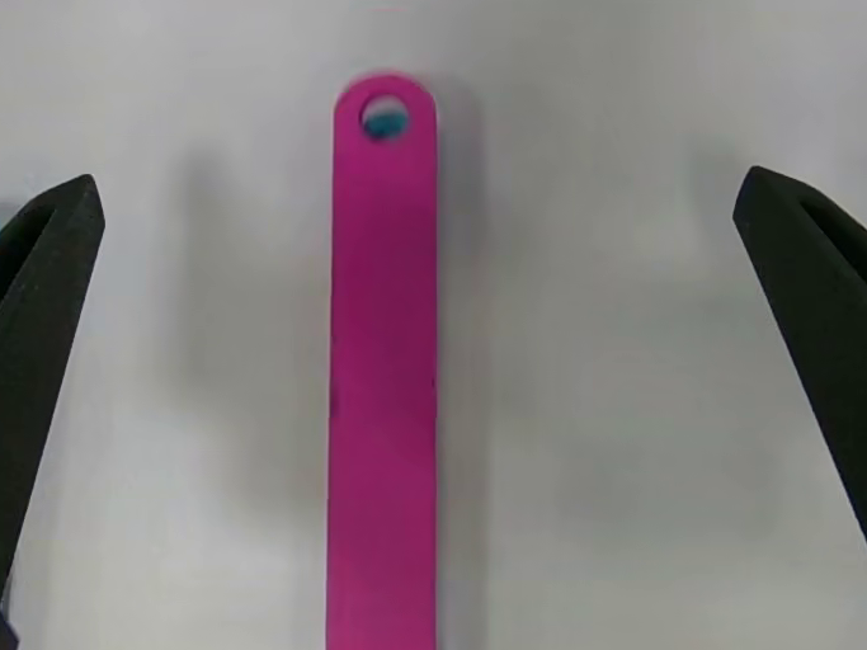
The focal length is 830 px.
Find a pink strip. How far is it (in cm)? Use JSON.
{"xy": [381, 378], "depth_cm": 14.9}
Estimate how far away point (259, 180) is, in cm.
16.9
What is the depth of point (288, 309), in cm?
16.4
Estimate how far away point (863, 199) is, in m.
0.154
